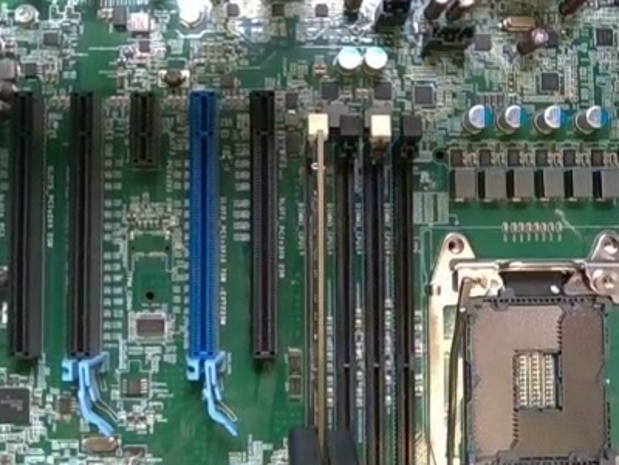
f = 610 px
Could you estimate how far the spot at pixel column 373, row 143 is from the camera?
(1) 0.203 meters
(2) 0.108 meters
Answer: 1
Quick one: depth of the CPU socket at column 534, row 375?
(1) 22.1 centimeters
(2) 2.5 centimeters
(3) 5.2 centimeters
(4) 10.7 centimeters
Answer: 1
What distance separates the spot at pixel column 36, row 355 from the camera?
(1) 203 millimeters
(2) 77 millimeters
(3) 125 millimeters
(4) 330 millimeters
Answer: 1
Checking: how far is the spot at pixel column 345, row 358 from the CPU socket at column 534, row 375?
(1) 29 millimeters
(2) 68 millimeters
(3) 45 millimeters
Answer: 2
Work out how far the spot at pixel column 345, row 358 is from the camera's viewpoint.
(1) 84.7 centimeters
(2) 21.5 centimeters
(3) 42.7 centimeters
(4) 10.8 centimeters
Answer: 2
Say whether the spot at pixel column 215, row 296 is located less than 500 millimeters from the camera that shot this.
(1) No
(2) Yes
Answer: 2
